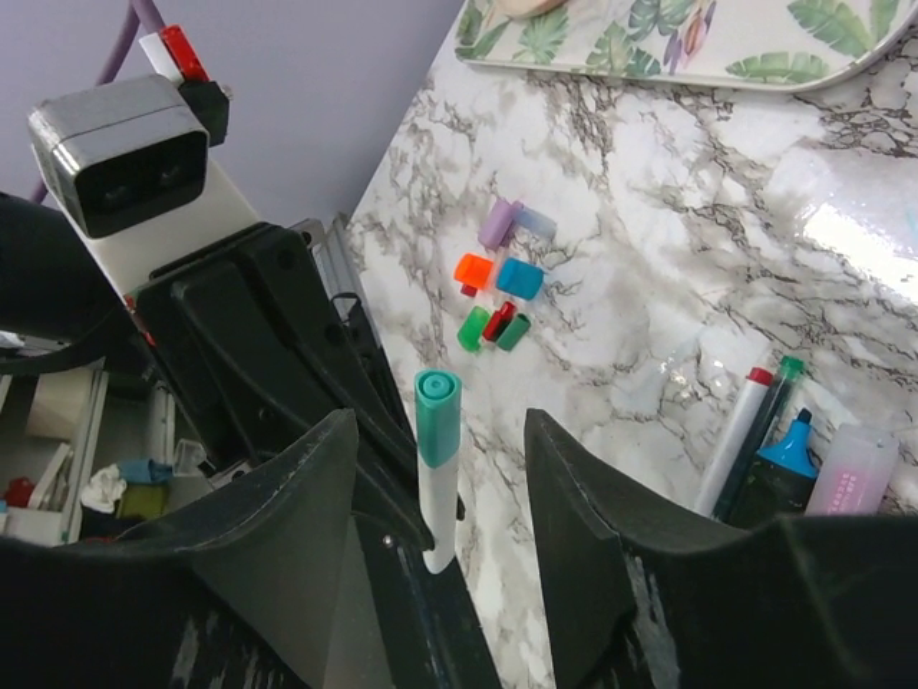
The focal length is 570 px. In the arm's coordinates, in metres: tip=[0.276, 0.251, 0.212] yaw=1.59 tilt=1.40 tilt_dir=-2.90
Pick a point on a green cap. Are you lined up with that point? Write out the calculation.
Green cap: at (438, 388)
Where the gripper would land if lowered straight down: (447, 423)
Error right in the image ≈ 0.008 m
Error up in the image ≈ 0.005 m
Image right, in the arm's axes = (cos(yaw), sin(yaw)) = (cos(1.59), sin(1.59)) = (-0.019, 1.000)
Image up, in the arm's axes = (-sin(yaw), cos(yaw)) = (-1.000, -0.019)
Move = error right · image right + error up · image up = 0.008 · (-0.019, 1.000) + 0.005 · (-1.000, -0.019) = (-0.005, 0.008) m
New position = tip + move = (0.276, 0.251) + (-0.005, 0.008) = (0.271, 0.259) m
Length of the move = √((-0.005)² + 0.008²) = 0.009 m
Lined up (within 0.02 m)? 0.009 < 0.02, so yes
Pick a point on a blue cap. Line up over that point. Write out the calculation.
Blue cap: at (521, 279)
Where the gripper would land if lowered straight down: (447, 423)
Error right in the image ≈ -0.138 m, ignoring height (the point only appears right of the landing spot because of the viewpoint)
Error up in the image ≈ 0.174 m
Image right, in the arm's axes = (cos(yaw), sin(yaw)) = (cos(1.59), sin(1.59)) = (-0.019, 1.000)
Image up, in the arm's axes = (-sin(yaw), cos(yaw)) = (-1.000, -0.019)
Move = error right · image right + error up · image up = -0.138 · (-0.019, 1.000) + 0.174 · (-1.000, -0.019) = (-0.171, -0.141) m
New position = tip + move = (0.276, 0.251) + (-0.171, -0.141) = (0.105, 0.110) m
Length of the move = √((-0.171)² + (-0.141)²) = 0.222 m
Lined up already (within 0.02 m)? 0.222 ≥ 0.02, so no
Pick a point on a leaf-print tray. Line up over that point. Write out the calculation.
Leaf-print tray: at (740, 43)
Where the gripper would land if lowered straight down: (447, 423)
Error right in the image ≈ 0.045 m
Error up in the image ≈ 0.249 m
Image right, in the arm's axes = (cos(yaw), sin(yaw)) = (cos(1.59), sin(1.59)) = (-0.019, 1.000)
Image up, in the arm's axes = (-sin(yaw), cos(yaw)) = (-1.000, -0.019)
Move = error right · image right + error up · image up = 0.045 · (-0.019, 1.000) + 0.249 · (-1.000, -0.019) = (-0.250, 0.040) m
New position = tip + move = (0.276, 0.251) + (-0.250, 0.040) = (0.026, 0.291) m
Length of the move = √((-0.250)² + 0.040²) = 0.253 m
Lined up already (within 0.02 m)? 0.253 ≥ 0.02, so no
